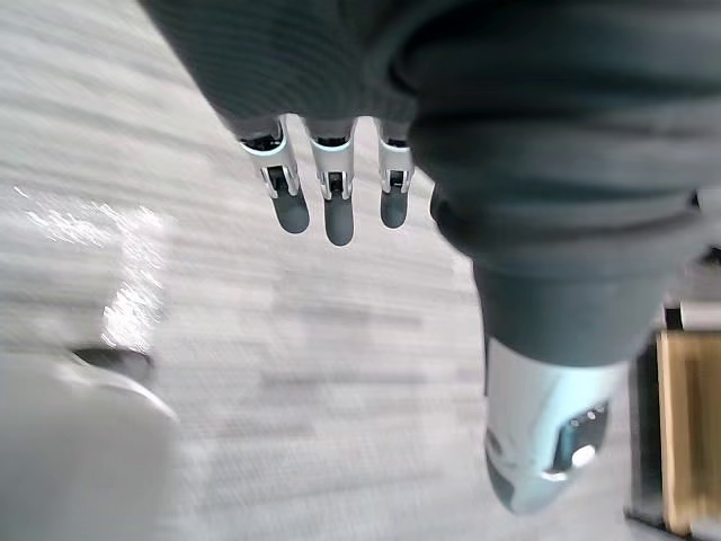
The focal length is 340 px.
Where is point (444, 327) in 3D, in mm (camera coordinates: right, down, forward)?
(142, 90, 645)

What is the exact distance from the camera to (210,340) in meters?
0.458

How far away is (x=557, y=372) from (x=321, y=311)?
0.498 m

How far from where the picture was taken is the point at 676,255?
0.148ft

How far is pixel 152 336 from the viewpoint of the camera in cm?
42.9

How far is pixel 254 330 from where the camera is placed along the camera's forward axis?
48.5 centimetres

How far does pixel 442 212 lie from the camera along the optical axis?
2.39 inches

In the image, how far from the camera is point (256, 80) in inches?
2.64

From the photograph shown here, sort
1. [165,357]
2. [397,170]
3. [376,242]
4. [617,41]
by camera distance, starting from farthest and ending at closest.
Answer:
[376,242], [165,357], [397,170], [617,41]

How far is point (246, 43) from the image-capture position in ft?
0.189

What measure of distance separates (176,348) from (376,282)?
314 mm

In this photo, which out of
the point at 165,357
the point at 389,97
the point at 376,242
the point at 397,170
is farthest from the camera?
the point at 376,242

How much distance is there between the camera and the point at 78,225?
0.411 m

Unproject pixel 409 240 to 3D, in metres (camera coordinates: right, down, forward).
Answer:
(0.073, -0.074, 0.626)

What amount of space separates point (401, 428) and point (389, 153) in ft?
1.805

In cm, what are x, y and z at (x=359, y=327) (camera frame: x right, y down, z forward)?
(-1.7, 7.9, 56.6)

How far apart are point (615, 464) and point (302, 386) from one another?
2.857ft

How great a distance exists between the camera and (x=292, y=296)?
51.5 cm

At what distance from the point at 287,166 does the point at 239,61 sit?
0.069m

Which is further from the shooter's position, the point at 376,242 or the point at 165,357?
the point at 376,242

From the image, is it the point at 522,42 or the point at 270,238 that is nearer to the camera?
the point at 522,42

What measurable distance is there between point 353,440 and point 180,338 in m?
0.303
